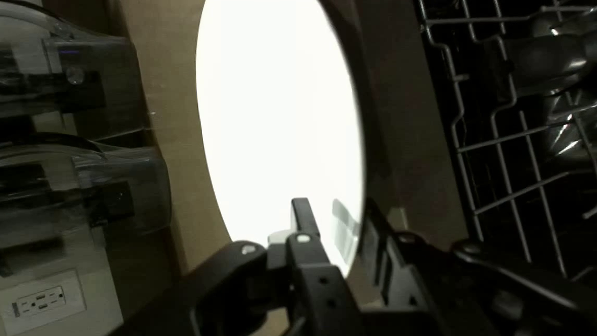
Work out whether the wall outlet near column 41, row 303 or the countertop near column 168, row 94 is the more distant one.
wall outlet

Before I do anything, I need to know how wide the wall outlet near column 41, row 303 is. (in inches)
3.1

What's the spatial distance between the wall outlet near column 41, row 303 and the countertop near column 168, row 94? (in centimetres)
44.6

